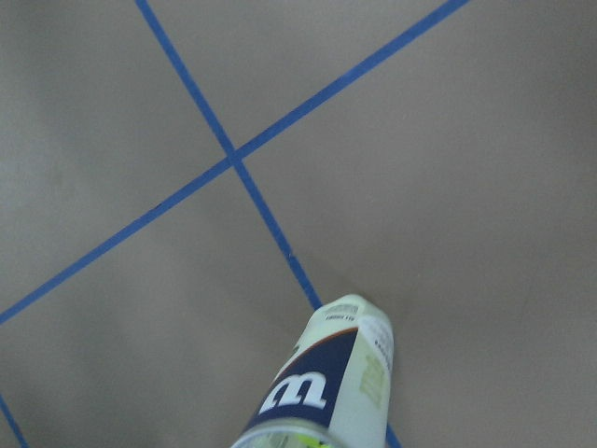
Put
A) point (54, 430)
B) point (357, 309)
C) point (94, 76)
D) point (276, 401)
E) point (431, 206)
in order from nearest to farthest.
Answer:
point (276, 401), point (357, 309), point (431, 206), point (94, 76), point (54, 430)

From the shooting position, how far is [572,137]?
331 millimetres

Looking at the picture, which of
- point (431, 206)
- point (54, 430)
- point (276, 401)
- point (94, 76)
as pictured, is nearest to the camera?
point (276, 401)

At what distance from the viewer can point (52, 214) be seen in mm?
454

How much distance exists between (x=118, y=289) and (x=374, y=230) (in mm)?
271

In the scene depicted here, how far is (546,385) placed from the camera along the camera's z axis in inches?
14.00

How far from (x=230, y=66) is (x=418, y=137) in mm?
178

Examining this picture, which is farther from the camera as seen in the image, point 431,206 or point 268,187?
point 268,187

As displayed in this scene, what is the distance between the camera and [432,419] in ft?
1.25

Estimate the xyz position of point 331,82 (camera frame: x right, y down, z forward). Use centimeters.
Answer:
(2.8, -12.0, 37.0)

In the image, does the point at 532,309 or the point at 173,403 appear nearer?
the point at 532,309

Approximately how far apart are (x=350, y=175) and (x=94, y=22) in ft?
0.95

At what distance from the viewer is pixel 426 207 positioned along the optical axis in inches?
14.28

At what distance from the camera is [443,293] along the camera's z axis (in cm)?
36.7

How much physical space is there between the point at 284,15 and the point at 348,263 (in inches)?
8.81

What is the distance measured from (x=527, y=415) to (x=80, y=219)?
0.46 metres

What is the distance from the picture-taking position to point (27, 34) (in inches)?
17.17

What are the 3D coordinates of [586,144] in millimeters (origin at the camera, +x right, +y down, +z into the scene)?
(221, -60, 329)

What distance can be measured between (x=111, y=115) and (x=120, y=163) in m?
0.05

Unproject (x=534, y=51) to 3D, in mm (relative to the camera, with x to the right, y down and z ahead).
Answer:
(182, -131, 330)

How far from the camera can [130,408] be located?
0.46 metres

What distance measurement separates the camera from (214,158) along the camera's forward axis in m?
0.40
